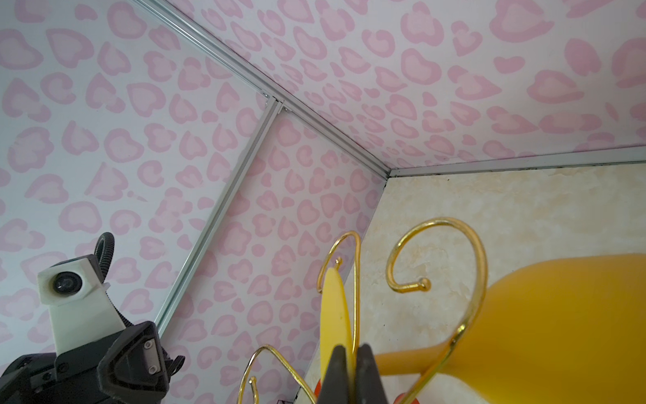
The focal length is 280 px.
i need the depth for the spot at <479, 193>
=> 52.1 cm
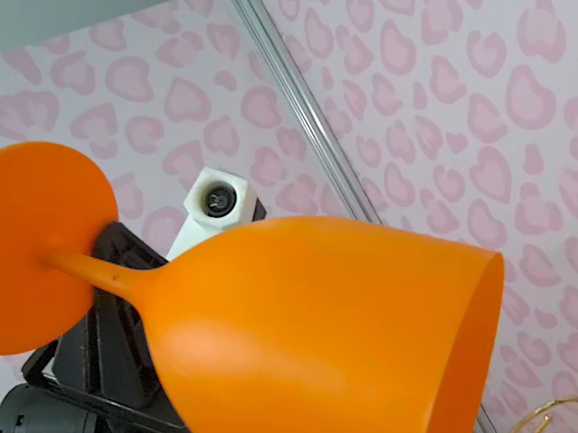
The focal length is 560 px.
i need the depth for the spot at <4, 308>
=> 21.9 cm
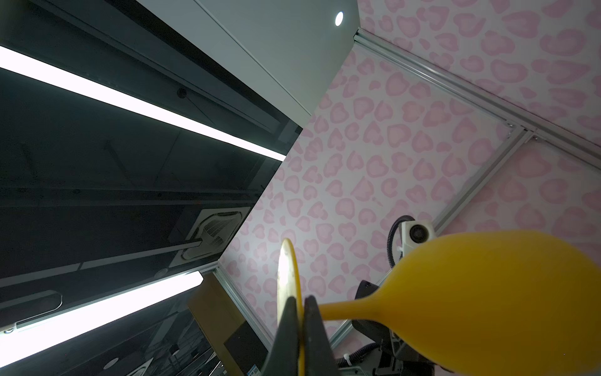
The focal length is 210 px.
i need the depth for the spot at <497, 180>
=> 57.4 cm
